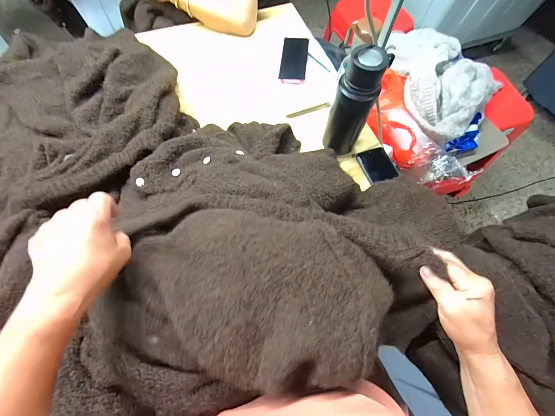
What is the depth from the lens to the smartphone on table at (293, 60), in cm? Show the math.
Edges: (296, 38), (291, 83)
Real size across the line of sight ≈ 13.5 cm
Size in the image = √((296 − 291)² + (83 − 38)²) = 45 px
Focal length ≈ 270 px
Distance = focal length × real size / size in the image = 270 × 13.5 / 45 = 81.0 cm
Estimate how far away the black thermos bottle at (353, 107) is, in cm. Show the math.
Edges: (377, 45), (335, 153)
Real size across the line of sight ≈ 24.9 cm
Size in the image = √((377 − 335)² + (153 − 45)²) = 116 px
Distance = focal length × real size / size in the image = 270 × 24.9 / 116 = 58.0 cm
